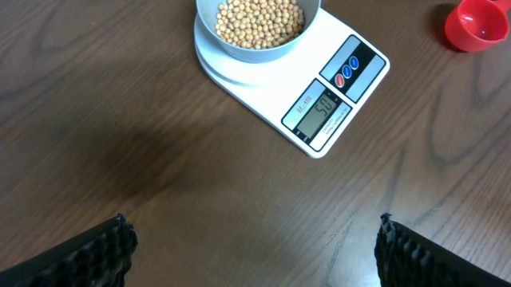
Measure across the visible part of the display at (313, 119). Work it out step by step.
True size ≈ 5.1 cm
Opposite edges: (303, 133), (330, 99)
Size in pixels = √((330 − 303)² + (133 − 99)²) = 43 px
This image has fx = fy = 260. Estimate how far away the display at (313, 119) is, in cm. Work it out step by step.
Depth = focal length × true size ÷ size in pixels = 260 × 5.1 ÷ 43 = 30.8 cm
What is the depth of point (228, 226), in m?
0.28
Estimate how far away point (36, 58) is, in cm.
33.0
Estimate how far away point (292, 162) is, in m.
0.30
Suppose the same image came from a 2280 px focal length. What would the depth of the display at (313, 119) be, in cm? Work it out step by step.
Depth = focal length × true size ÷ size in pixels = 2280 × 5.1 ÷ 43 = 270.4 cm
